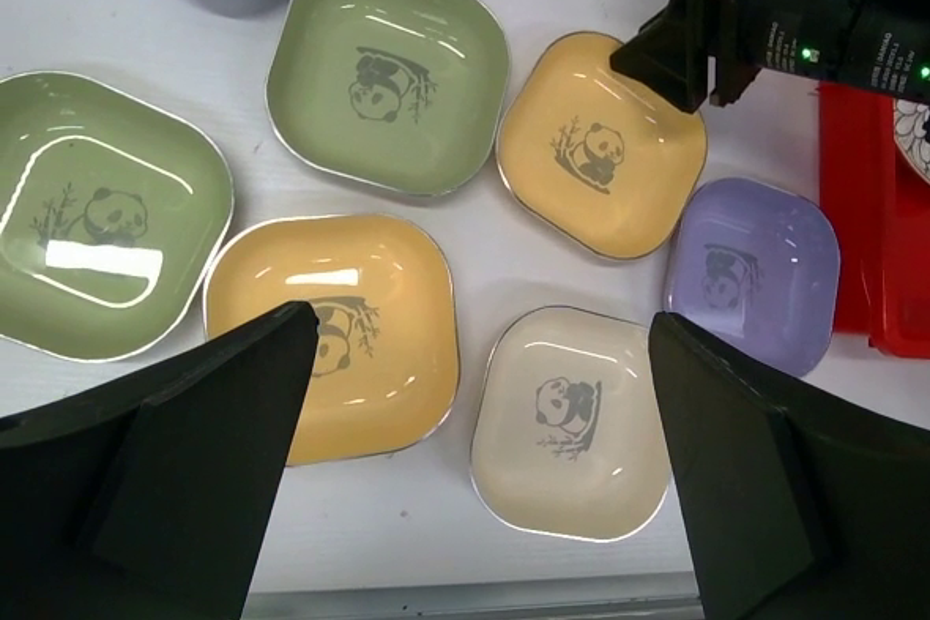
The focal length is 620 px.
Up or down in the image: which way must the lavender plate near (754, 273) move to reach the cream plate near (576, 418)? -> Down.
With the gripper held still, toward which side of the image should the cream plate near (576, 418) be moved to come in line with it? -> Left.
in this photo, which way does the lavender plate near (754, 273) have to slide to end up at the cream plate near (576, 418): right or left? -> Left.
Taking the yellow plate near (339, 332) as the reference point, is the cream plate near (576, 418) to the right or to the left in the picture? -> Right.
